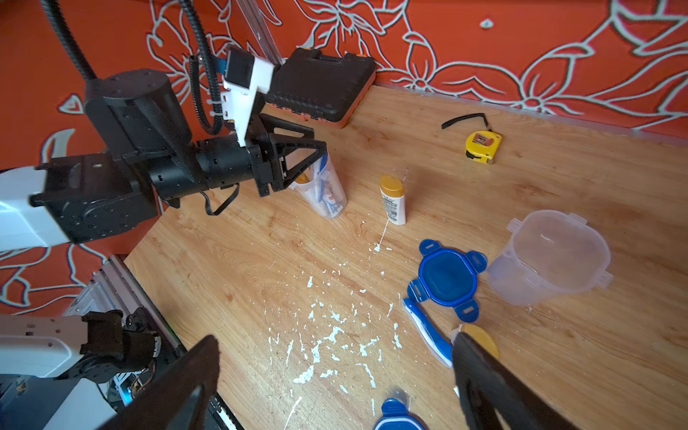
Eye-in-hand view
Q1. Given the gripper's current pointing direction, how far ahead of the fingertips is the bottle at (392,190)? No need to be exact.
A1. 27 cm

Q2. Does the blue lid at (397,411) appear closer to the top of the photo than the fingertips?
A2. no

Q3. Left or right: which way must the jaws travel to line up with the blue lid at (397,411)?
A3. right

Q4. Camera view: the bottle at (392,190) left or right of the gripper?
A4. right

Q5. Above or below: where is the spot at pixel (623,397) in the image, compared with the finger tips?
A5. below

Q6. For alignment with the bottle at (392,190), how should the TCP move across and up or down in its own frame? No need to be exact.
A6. 8 cm right / 5 cm down

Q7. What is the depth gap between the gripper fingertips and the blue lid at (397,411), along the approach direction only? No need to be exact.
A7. 12 cm

